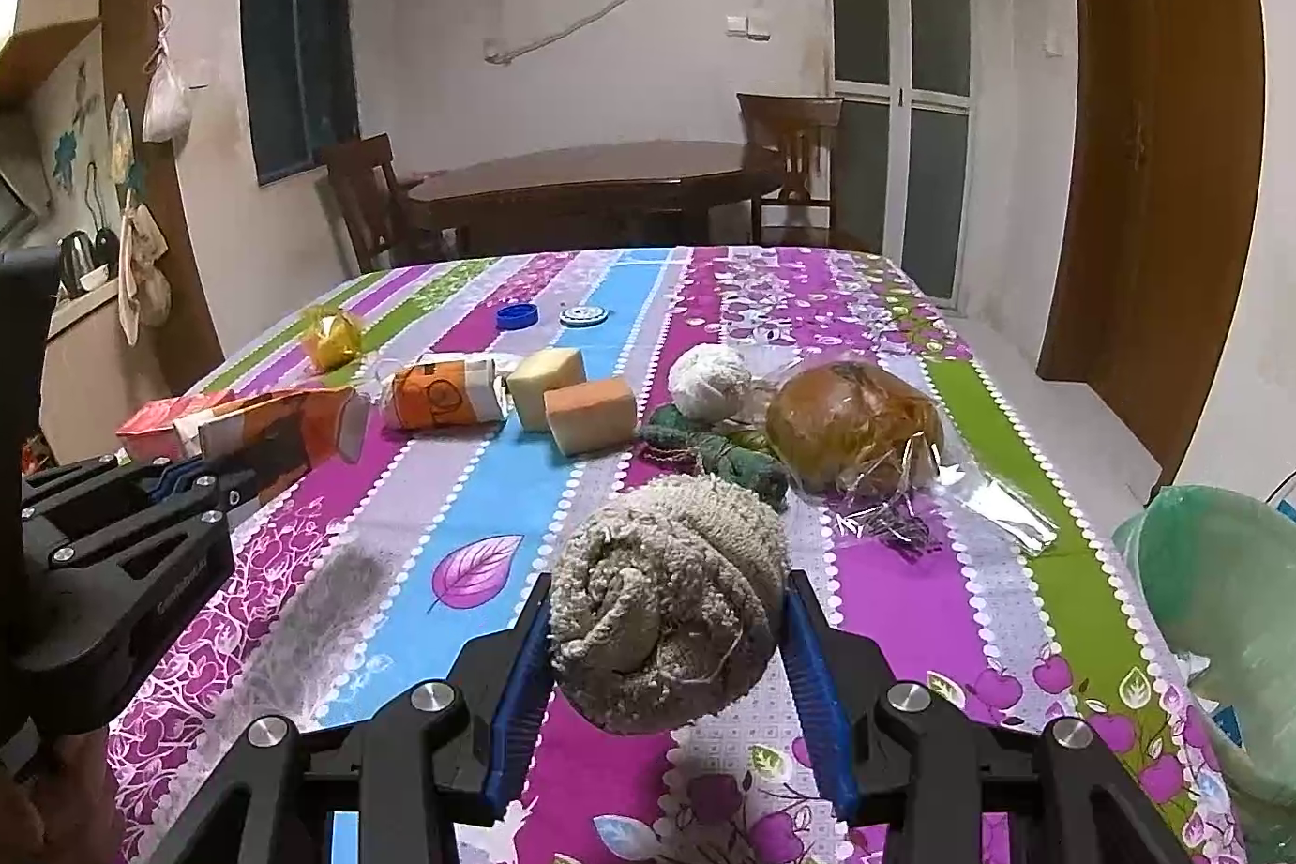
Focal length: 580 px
Operator: Does the beige knitted cloth stretch wider than 3 inches?
Robot: No
